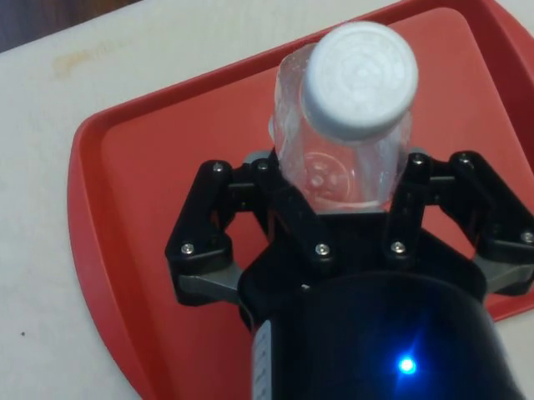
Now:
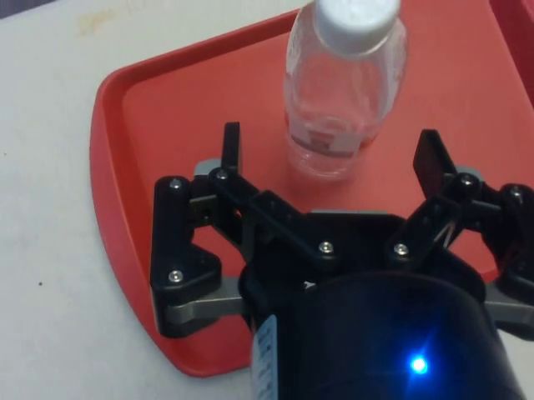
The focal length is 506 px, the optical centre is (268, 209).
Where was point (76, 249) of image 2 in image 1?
[56, 297]
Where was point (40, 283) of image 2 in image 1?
[22, 333]
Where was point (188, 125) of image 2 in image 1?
[168, 168]
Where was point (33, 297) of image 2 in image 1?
[15, 347]
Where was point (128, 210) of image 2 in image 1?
[107, 259]
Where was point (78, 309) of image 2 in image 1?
[60, 359]
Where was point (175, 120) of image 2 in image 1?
[154, 163]
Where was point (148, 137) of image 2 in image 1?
[127, 181]
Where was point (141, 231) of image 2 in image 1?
[121, 280]
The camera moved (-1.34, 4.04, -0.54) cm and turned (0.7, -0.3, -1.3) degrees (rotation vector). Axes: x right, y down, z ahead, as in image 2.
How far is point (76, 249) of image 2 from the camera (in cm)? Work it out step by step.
Same point in image 1: (56, 297)
Lens distortion: small
Without the rotation = (56, 297) rotated by (-0.7, 0.3, 1.3) degrees = (57, 298)
Parallax in y = 298 - 249 = 49 px
Pixels from centre = 298 - 209 = 89 px
Depth = (focal length * move down - pixels from centre * move ahead) / parallax = (506 * 4.04 - 89 * (-0.54)) / 49 = (2044.24 - (-48.06)) / 49 = 2092.3 / 49 = 42.7 cm
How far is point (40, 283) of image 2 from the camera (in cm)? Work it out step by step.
Same point in image 1: (22, 333)
Lens distortion: small
Without the rotation = (22, 333) rotated by (-0.7, 0.3, 1.3) degrees = (22, 334)
Parallax in y = 334 - 283 = 51 px
Pixels from centre = 334 - 209 = 125 px
Depth = (focal length * move down - pixels from centre * move ahead) / parallax = (506 * 4.04 - 125 * (-0.54)) / 51 = (2044.24 - (-67.5)) / 51 = 2111.74 / 51 = 41.4 cm
